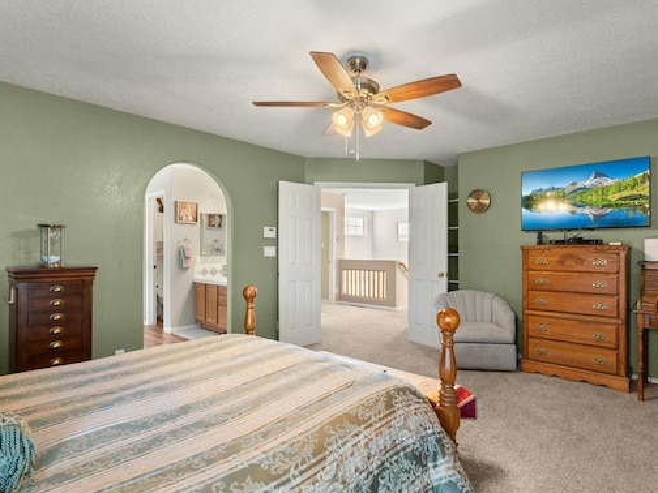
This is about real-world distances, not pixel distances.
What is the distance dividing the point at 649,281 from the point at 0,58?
204 inches

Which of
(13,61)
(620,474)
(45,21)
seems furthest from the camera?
(13,61)

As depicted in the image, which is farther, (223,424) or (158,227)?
(158,227)

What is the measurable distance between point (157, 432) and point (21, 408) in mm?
554

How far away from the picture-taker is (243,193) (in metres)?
4.45

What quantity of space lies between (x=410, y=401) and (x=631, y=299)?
3177 millimetres

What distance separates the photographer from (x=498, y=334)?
3.62m

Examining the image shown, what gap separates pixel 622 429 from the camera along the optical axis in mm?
2350

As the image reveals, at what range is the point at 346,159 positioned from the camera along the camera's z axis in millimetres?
4988

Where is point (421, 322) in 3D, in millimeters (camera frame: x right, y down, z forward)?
(1210, 997, 4785)

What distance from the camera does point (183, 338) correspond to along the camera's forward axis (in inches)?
206

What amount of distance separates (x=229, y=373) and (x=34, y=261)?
2.43 metres

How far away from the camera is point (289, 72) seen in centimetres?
262

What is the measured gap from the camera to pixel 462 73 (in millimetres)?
2551

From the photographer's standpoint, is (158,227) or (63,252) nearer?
(63,252)

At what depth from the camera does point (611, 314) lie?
3068mm

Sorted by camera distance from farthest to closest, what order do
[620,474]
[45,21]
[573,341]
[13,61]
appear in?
[573,341] > [13,61] > [45,21] > [620,474]

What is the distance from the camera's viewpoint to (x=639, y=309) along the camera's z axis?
2859 mm

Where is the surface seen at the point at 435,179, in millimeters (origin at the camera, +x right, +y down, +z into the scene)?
(1542, -962, 5309)

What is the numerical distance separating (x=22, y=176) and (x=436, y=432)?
3.47 metres

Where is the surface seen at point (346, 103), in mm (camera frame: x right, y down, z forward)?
(119, -888, 2368)

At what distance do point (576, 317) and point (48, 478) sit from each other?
3.75 metres
